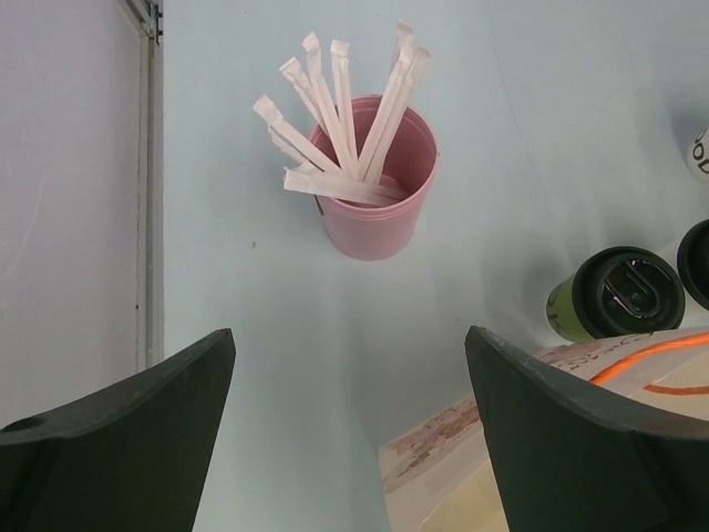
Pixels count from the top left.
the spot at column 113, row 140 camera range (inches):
20
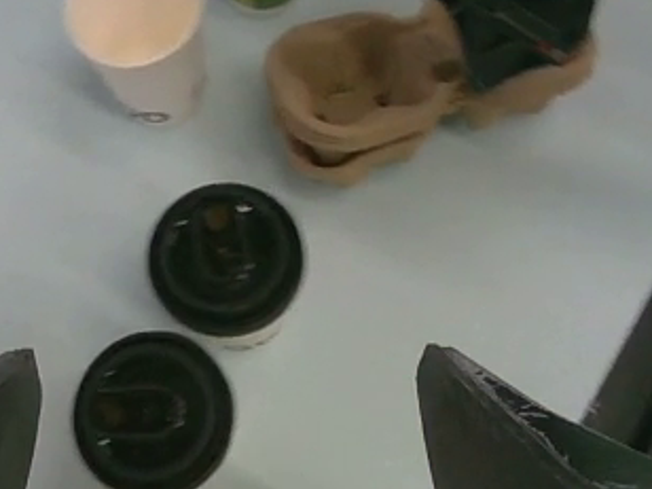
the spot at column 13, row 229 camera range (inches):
23
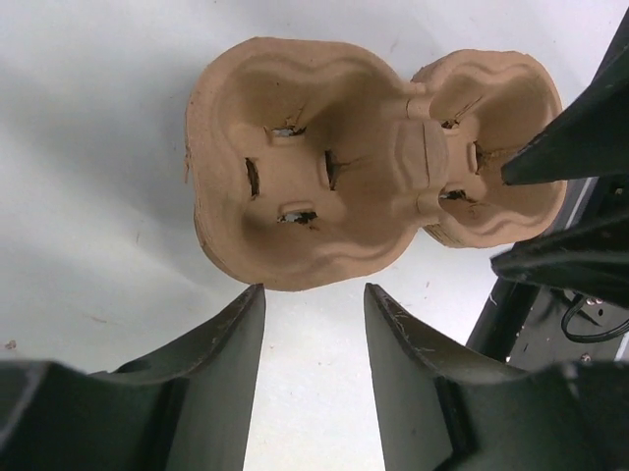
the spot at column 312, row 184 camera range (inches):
8
